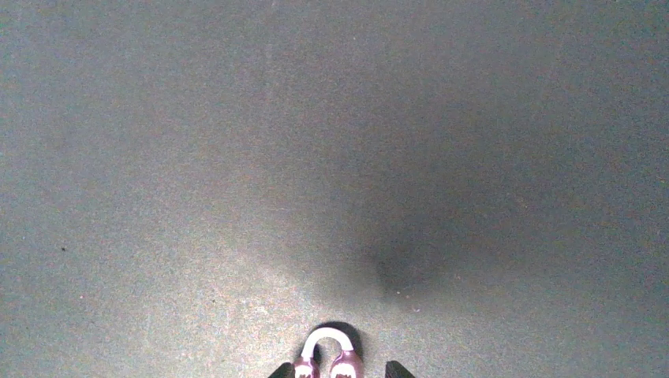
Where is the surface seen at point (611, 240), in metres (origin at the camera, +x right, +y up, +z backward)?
(0.106, -0.019, -0.128)

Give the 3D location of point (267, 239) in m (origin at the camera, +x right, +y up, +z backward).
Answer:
(-0.026, -0.020, -0.140)

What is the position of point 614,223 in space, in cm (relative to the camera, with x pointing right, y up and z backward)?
(10.7, -1.2, -12.7)

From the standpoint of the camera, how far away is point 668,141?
4.90 inches

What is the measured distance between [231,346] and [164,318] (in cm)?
3.2

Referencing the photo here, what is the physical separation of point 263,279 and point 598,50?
15.6 cm

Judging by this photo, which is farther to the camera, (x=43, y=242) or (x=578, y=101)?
(x=43, y=242)

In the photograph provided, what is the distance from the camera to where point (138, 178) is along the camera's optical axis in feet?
0.472

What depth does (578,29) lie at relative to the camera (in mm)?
126

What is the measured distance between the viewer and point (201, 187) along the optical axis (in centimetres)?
14.2

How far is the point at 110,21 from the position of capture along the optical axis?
0.466 feet

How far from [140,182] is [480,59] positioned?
5.75 inches

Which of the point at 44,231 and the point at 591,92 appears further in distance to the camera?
the point at 44,231

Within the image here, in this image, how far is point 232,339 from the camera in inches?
5.63

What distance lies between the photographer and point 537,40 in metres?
0.127

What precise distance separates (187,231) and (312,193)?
5.6 cm

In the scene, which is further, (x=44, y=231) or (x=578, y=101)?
(x=44, y=231)

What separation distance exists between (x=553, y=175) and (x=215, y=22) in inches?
5.74

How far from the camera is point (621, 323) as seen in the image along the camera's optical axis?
12.9 centimetres

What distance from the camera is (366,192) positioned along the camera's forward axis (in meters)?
0.136
